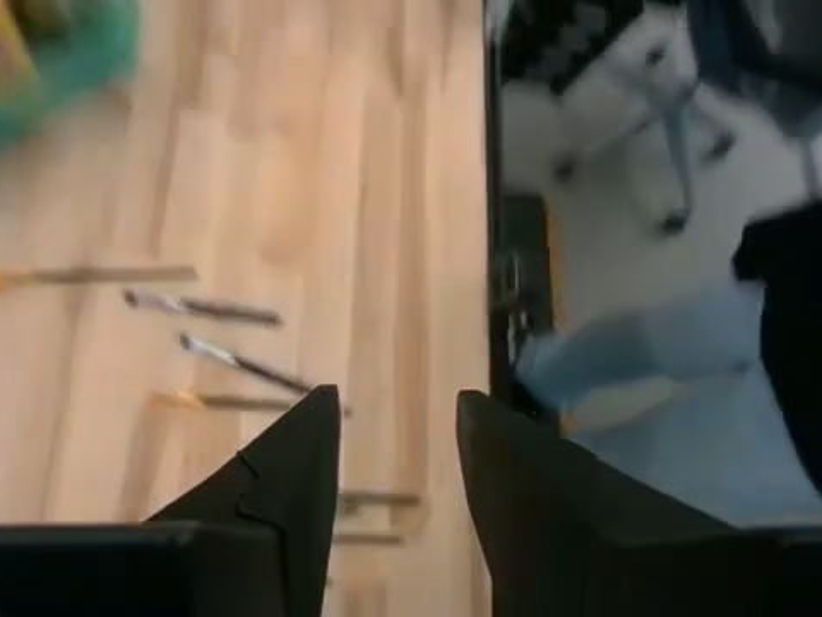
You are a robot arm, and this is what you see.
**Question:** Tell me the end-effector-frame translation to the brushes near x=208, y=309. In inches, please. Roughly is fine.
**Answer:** left 5 in, down 4 in, forward 14 in

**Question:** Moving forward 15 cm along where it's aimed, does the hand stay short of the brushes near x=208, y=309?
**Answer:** yep

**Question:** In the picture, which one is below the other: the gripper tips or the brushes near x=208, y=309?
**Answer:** the gripper tips

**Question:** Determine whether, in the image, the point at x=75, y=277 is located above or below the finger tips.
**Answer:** above

